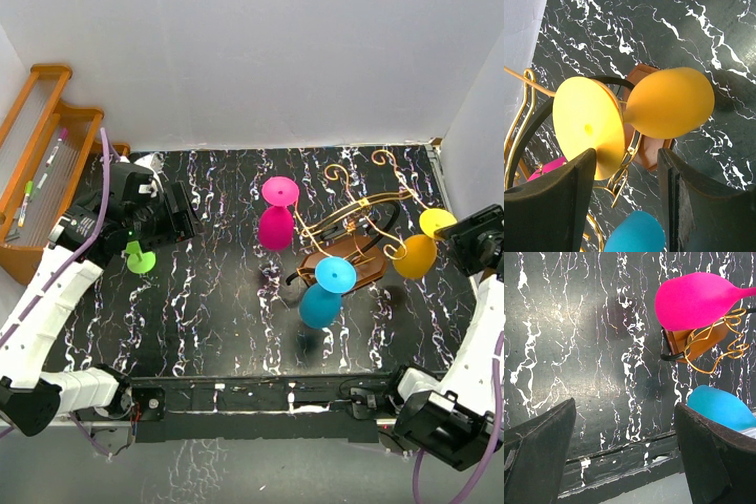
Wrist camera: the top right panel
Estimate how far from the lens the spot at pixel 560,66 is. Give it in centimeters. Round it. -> 59 centimeters.
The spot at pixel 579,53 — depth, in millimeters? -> 529 millimeters.
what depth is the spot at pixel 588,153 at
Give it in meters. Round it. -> 0.13 meters.
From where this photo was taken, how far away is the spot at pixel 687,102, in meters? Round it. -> 0.21 meters.
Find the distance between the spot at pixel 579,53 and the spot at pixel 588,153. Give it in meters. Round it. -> 0.46 meters.
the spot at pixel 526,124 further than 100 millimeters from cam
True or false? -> True.
